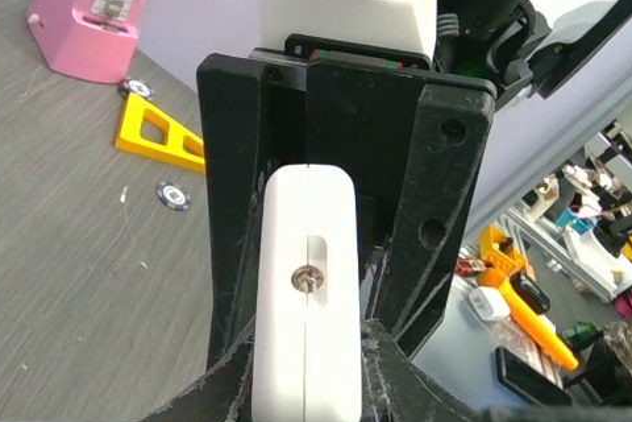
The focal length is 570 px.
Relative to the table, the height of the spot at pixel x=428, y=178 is 0.335m.
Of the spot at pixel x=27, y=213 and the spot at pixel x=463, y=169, the spot at pixel x=463, y=169 is higher.
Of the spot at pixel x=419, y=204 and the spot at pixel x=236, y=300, the spot at pixel x=419, y=204 is higher.
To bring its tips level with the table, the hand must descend 0.304m.
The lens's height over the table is 0.392m.
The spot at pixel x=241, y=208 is 0.286m above the table.
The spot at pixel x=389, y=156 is 0.326m above the table.
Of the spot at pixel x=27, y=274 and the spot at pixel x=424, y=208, the spot at pixel x=424, y=208 is higher.
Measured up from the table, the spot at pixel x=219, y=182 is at 0.286m.
